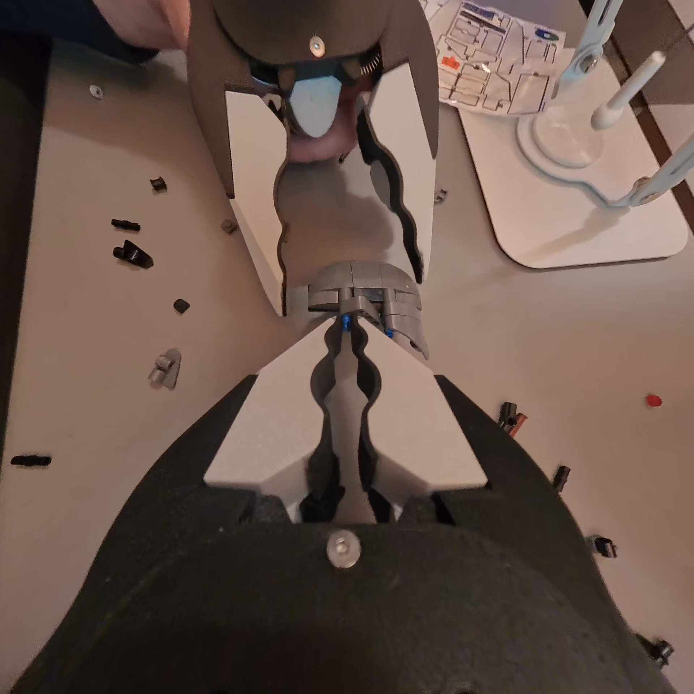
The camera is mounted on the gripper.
farthest of the folded printed instruction sheet at 495,56 and the spot at 16,47 ... folded printed instruction sheet at 495,56
the folded printed instruction sheet at 495,56 to the spot at 2,308 straight line (m) ... 0.433
the spot at 446,51 depth value (m) ... 0.267
depth offset the spot at 683,386 relative to the spot at 77,425 (m) ... 0.042
the spot at 2,308 camera distance (m) ... 0.171
dist the spot at 683,386 to the spot at 260,118 (m) ... 0.318
lens-to-spot at 618,568 distance (m) ... 0.174
